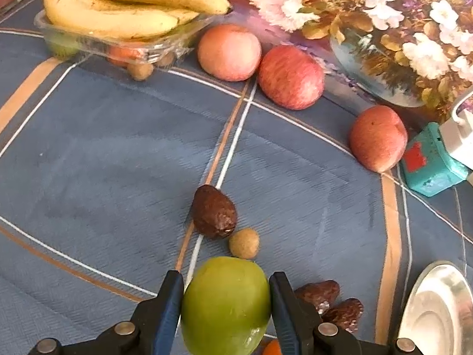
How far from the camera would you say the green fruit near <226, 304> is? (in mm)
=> 95 millimetres
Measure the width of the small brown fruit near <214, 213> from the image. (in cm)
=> 3 centimetres
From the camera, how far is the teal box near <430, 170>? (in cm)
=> 28 centimetres
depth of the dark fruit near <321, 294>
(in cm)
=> 19 centimetres
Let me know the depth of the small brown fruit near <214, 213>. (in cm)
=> 19 centimetres
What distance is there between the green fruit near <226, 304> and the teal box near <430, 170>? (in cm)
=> 35 centimetres
